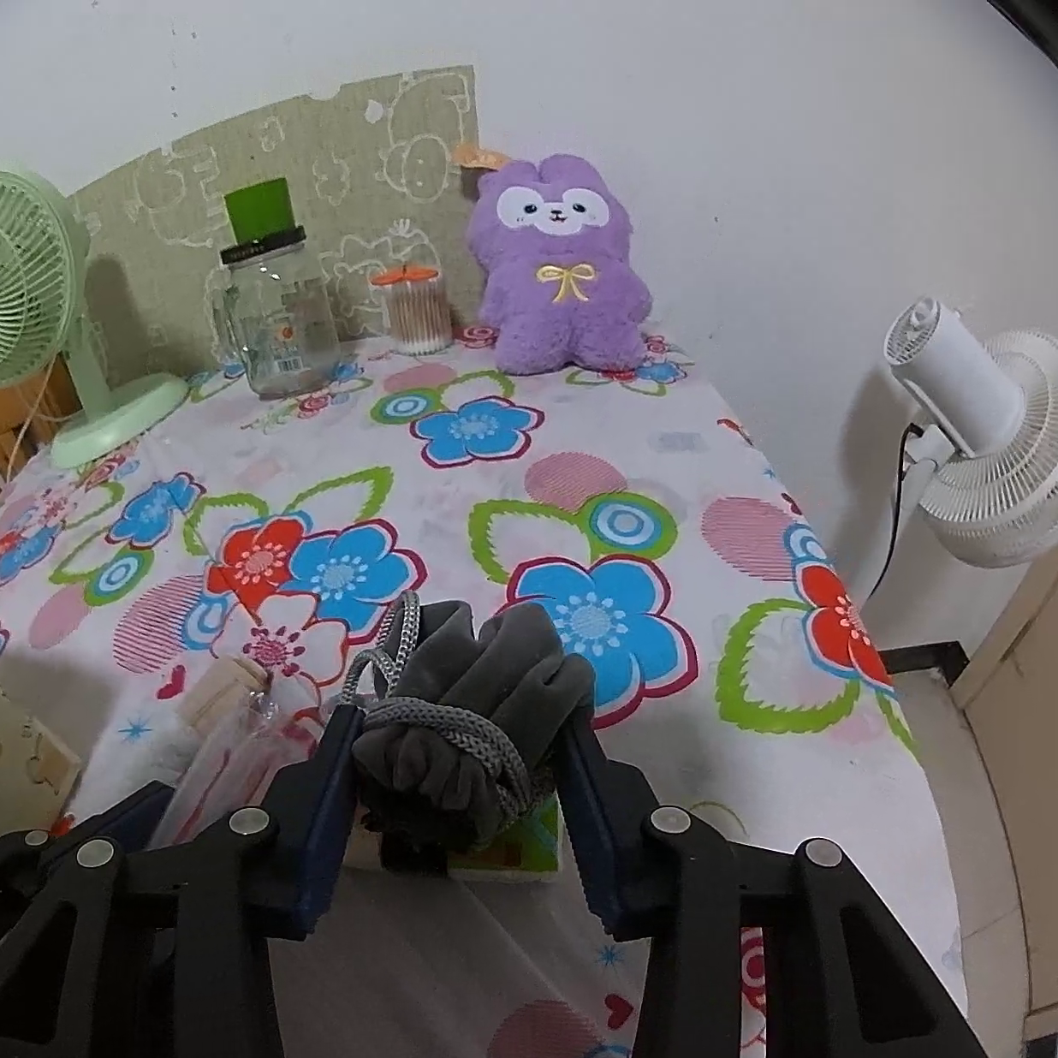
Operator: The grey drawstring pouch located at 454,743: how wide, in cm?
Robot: 3.6
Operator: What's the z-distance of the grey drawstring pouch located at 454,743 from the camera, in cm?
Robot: 9.6
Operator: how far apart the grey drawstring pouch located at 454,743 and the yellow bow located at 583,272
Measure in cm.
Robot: 36.6
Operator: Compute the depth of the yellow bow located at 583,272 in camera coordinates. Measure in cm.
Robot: 33.4
